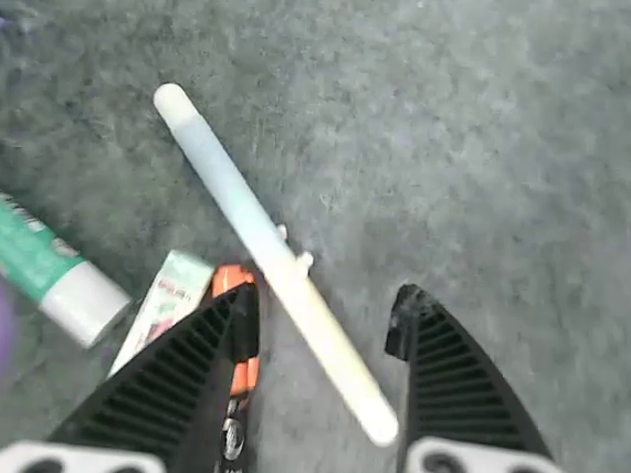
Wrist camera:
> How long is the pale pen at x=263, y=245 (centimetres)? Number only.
15.0
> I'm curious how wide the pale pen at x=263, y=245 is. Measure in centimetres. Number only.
1.2
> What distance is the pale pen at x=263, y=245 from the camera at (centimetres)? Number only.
17.5
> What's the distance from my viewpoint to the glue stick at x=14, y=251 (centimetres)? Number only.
16.3
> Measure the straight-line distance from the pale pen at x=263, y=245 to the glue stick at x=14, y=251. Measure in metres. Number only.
0.081
